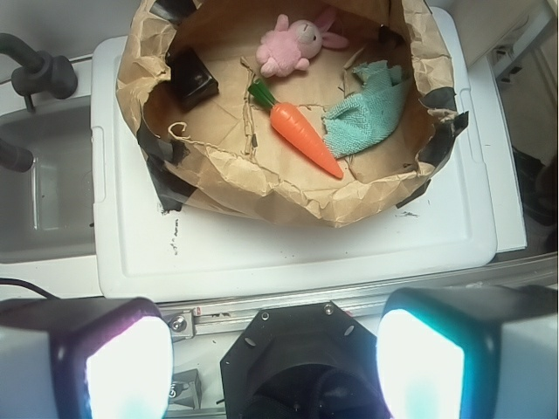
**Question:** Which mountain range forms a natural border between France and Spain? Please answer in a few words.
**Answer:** The Pyrenees

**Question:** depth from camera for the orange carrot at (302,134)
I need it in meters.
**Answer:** 0.277 m

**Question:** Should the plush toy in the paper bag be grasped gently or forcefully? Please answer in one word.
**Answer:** Gently

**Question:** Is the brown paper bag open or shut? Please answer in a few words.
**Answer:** It is open.

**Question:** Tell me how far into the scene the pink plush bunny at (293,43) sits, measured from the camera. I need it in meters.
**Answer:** 0.273 m

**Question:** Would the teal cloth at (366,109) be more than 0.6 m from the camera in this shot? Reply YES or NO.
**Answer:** NO

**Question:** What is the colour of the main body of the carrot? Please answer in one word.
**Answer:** Orange

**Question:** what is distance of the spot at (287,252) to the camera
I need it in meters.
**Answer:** 0.290 m

